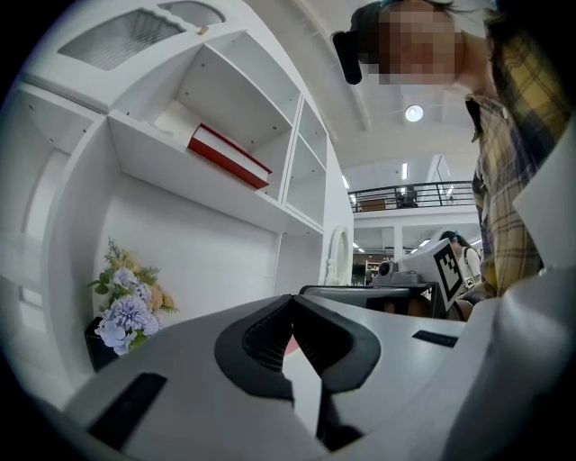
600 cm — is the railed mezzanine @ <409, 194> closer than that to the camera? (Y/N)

Y.

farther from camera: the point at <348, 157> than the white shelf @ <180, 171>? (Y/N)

Y.

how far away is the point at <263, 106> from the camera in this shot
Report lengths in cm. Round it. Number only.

34

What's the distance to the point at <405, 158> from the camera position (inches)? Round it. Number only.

154

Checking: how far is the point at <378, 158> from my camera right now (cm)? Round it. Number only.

448

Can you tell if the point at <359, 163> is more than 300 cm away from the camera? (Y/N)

Y.

